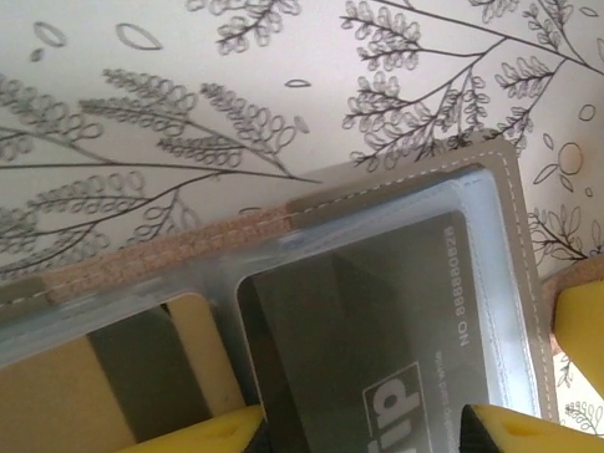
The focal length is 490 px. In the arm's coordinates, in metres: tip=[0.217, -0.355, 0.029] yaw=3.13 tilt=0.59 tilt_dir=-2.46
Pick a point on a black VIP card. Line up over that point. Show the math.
Black VIP card: at (365, 345)
Spot straight below the gripper: (369, 424)
Offset right in the picture ≈ 0.000 m
Offset up in the picture ≈ 0.016 m
Picture right, in the arm's axes = (cos(yaw), sin(yaw)) = (cos(3.13), sin(3.13)) = (-1.000, 0.012)
Picture up, in the arm's axes = (-sin(yaw), cos(yaw)) = (-0.012, -1.000)
Move = offset right · picture right + offset up · picture up = 0.000 · (-1.000, 0.012) + 0.016 · (-0.012, -1.000) = (0.000, -0.016) m
New position = tip + move = (0.217, -0.355) + (0.000, -0.016) = (0.217, -0.371) m
Length of the move = √(0.000² + (-0.016)²) = 0.016 m
Lined up to begin with (within 0.02 m)? 0.016 < 0.02, so yes
